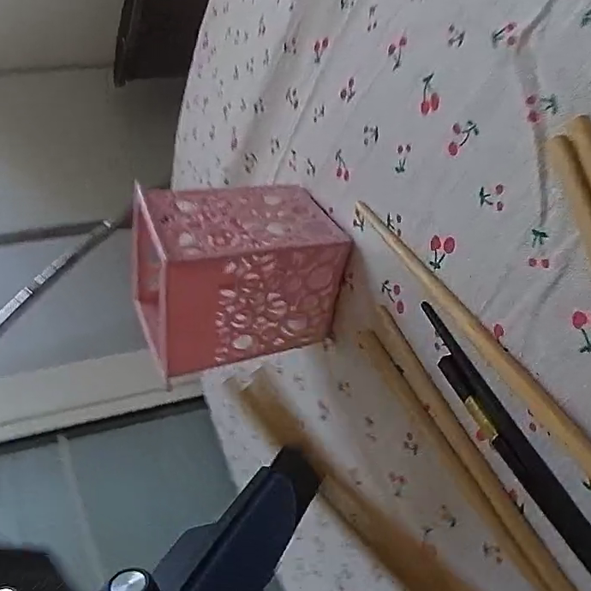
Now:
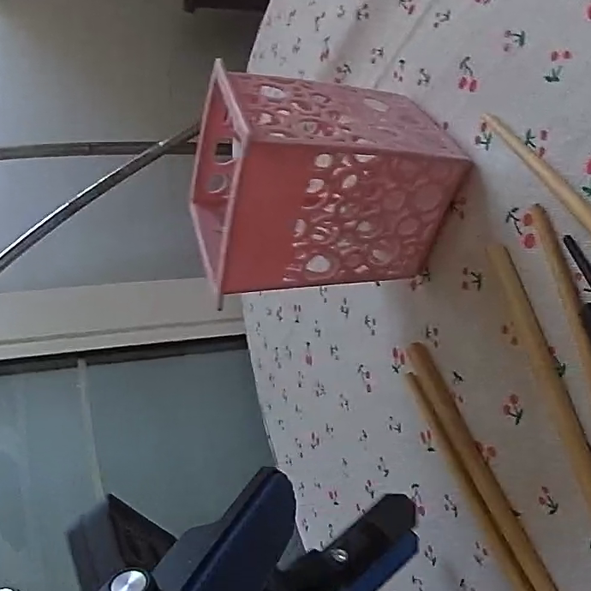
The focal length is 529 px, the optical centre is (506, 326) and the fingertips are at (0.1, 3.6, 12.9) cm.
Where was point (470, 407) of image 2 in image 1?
[382, 444]
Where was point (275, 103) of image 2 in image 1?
[187, 217]
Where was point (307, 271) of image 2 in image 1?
[234, 350]
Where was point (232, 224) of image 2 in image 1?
[167, 323]
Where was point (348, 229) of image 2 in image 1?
[260, 312]
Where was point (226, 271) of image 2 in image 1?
[169, 358]
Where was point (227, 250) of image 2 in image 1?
[166, 343]
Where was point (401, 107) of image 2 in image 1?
[294, 198]
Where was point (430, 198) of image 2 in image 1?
[322, 277]
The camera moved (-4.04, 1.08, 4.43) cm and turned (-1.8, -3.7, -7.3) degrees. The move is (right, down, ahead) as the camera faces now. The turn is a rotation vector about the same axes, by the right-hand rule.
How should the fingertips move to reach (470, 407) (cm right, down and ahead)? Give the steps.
In image 1: (382, 444)
Lens distortion: too large to triangulate
Estimated depth ~ 23.5 cm
Right of the camera = (x - centre x) * depth / focal length = (470 - 506) * 23.5 / 529 = -1.6 cm
Down from the camera = (y - centre y) * depth / focal length = (407 - 326) * 23.5 / 529 = 3.6 cm
Offset = (right, down, depth) - fingertips = (-1.6, 3.6, 23.5) - (0.1, 3.6, 12.9) = (-1.7, 0.0, 10.6) cm
Would closing now pinch that exact spot? no
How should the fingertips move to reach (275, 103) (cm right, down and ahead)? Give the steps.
In image 1: (187, 217)
Lens distortion: too large to triangulate
Estimated depth ~ 18.0 cm
Right of the camera ~ -9.1 cm
Down from the camera ~ -8.8 cm
Offset = (right, down, depth) - fingertips = (-9.1, -8.8, 18.0) - (0.1, 3.6, 12.9) = (-9.2, -12.4, 5.1) cm
Would closing now pinch that exact spot? no
